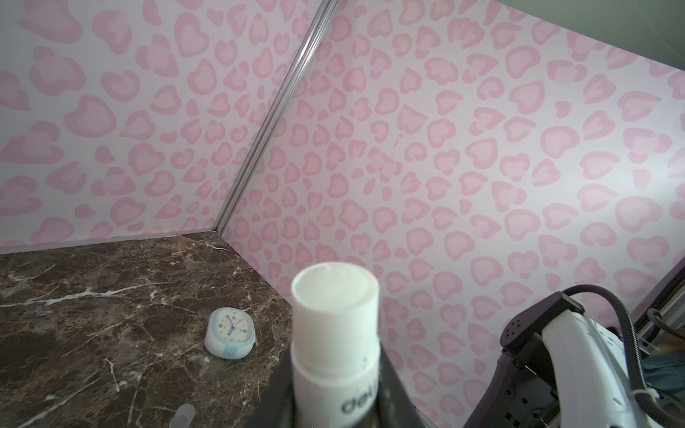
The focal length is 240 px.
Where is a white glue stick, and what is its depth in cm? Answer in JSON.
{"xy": [336, 345], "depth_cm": 5.6}
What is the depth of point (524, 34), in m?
0.574
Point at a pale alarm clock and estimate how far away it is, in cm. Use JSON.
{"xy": [229, 339], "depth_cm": 47.0}
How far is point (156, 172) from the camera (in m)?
0.577
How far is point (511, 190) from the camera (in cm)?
58.8
